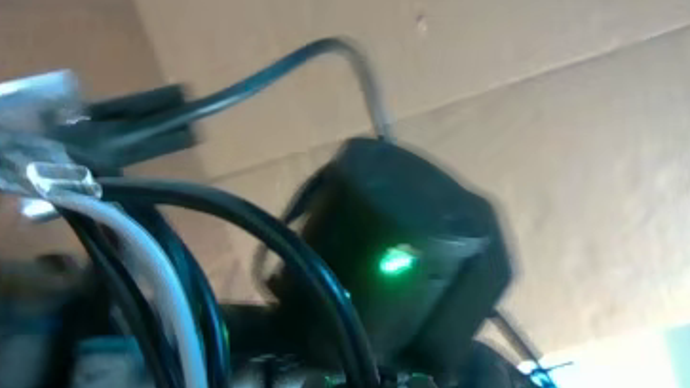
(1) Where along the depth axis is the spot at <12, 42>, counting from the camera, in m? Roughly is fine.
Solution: 0.59 m
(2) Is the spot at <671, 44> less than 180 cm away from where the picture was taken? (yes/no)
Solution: yes
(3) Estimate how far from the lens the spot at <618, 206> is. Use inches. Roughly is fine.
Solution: 33 in
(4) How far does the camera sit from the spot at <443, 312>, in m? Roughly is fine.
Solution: 0.20 m
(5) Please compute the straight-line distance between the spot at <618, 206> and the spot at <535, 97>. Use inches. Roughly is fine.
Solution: 8 in
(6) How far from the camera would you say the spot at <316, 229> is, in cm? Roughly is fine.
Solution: 19 cm
